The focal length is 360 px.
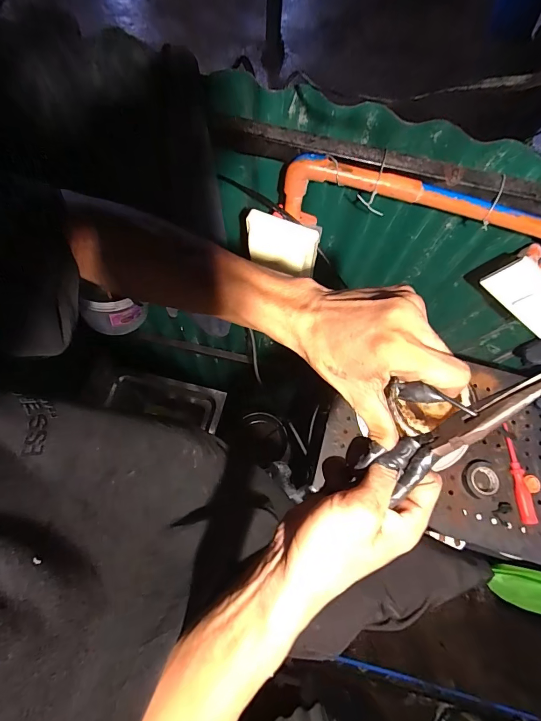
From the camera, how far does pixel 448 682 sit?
5.829 ft

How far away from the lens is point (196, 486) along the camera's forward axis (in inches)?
17.67

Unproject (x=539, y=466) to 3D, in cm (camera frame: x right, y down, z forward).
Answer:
(46.0, 18.1, 62.0)

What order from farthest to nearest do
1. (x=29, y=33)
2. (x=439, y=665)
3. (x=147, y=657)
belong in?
(x=439, y=665), (x=29, y=33), (x=147, y=657)

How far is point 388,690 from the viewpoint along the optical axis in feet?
5.522

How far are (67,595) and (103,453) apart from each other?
11.4cm

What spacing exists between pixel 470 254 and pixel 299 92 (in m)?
0.343

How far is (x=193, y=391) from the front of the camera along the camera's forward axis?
4.690 ft

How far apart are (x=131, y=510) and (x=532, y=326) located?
54.9 cm

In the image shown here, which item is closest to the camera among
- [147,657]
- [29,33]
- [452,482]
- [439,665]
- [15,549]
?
[15,549]

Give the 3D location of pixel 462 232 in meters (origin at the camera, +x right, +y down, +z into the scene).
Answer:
(0.273, -0.182, 0.516)

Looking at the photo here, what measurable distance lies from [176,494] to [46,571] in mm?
208

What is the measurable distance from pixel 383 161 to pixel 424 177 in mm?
51

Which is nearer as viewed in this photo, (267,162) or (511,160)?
(511,160)

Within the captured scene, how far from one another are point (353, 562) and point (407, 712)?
221.6 centimetres

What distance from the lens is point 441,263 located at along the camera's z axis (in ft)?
1.925

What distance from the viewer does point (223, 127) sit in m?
0.425

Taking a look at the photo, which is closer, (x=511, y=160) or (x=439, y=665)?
(x=511, y=160)

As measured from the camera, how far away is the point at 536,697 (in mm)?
1665

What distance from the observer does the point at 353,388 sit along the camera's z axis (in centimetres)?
24.3

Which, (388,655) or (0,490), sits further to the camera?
(388,655)

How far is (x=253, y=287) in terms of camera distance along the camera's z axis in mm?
262

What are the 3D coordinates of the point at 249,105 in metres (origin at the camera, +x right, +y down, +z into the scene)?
(-0.023, -0.285, 0.405)
